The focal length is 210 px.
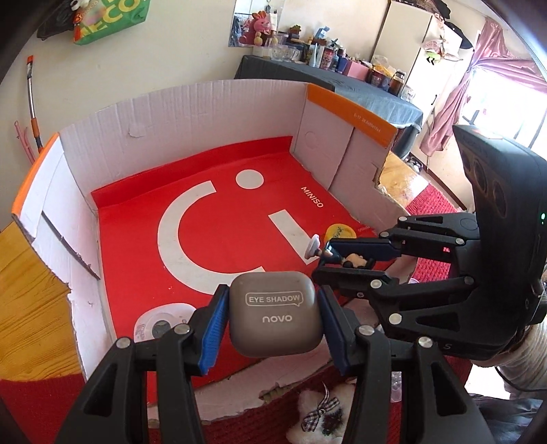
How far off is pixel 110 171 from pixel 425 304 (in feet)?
0.909

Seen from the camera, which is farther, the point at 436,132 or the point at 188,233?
the point at 436,132

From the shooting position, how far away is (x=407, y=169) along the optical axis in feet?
1.199

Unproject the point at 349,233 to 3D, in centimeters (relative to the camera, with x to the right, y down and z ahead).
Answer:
(7.0, -0.4, 18.6)

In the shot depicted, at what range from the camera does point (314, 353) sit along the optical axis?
137 mm

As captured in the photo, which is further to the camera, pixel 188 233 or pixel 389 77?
pixel 389 77

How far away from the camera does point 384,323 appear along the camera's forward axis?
9.2 cm

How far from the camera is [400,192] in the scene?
301mm

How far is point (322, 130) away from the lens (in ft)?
0.726

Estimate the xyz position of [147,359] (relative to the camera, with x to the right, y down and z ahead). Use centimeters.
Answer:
(-5.0, 4.9, 6.1)

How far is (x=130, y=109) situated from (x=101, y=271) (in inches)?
5.84

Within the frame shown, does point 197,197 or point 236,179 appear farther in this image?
point 236,179

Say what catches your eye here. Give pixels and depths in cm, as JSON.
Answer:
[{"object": "eye shadow case", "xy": [275, 313], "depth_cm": 9.9}]

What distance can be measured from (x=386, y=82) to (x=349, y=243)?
158.3cm

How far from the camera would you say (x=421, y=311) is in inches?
3.29

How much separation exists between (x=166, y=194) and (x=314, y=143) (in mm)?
185

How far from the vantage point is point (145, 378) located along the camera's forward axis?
61 mm

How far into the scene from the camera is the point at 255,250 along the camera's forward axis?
183 mm
